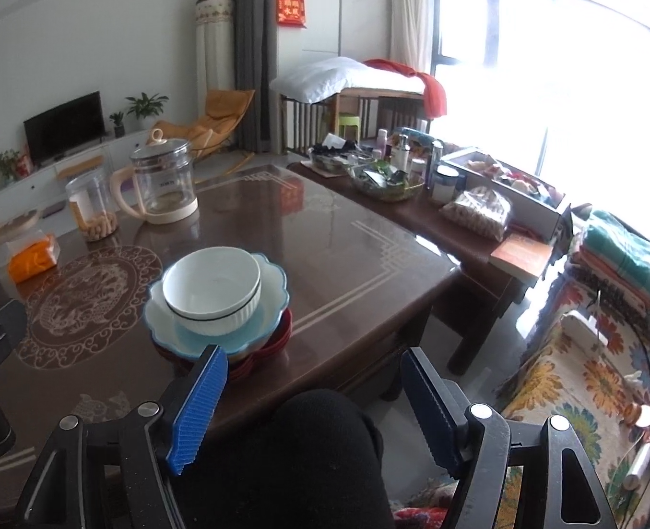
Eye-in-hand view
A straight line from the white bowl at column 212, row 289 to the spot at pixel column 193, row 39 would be 3.24 meters long.
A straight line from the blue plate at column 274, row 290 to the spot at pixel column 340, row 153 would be 0.88 meters long.
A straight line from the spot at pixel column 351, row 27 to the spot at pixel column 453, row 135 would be 1.62 meters long.
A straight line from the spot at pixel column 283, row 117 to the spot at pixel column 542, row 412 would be 2.70 meters long.
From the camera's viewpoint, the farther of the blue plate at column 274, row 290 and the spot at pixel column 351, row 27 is the spot at pixel column 351, row 27.
